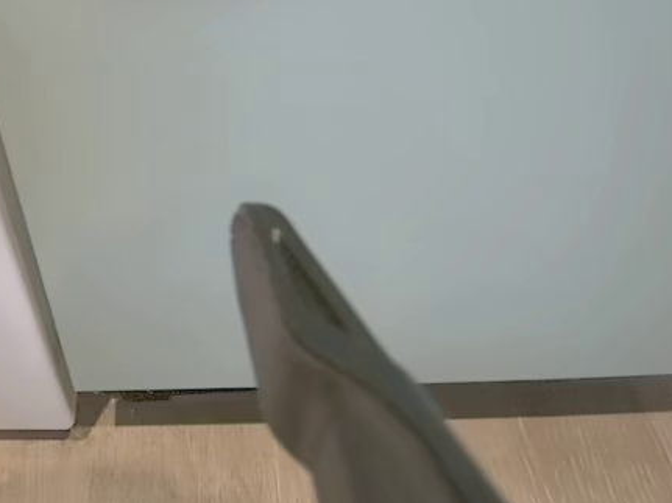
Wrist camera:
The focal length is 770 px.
Quick check: how far is point (x=35, y=380) from point (x=493, y=239)? In metres, please. No need to be exact. Tell me briefly.
The straight-line distance between point (x=35, y=380) and point (x=493, y=239) is 0.28 m.
Would you say point (x=605, y=245) sits under 0.7 m away from the camera?
Yes
Find how much deeper point (x=13, y=439) is than point (x=35, y=380) in this image. In metres, please. No need to be exact. Tell me briefly.
Depth-wise, point (x=13, y=439) exceeds point (x=35, y=380) by 0.07 m.
Measure the straight-line distance from point (x=45, y=75) to point (x=605, y=245). In metres, please. No need to be exact. Tell me briefly.
The distance separating point (x=45, y=75) and point (x=605, y=245) is roughly 0.29 m.
As seen in the photo, which lies farther from the camera: point (x=45, y=75) or point (x=371, y=386)? Tell me briefly.
Comparing how far point (x=45, y=75) and point (x=371, y=386) are from the camera, the farther is point (x=45, y=75).
Point (x=493, y=239) and point (x=13, y=33): which one is nearer to the camera? Tell me briefly.
Between point (x=13, y=33) and point (x=493, y=239), the nearer to the camera turns out to be point (x=13, y=33).
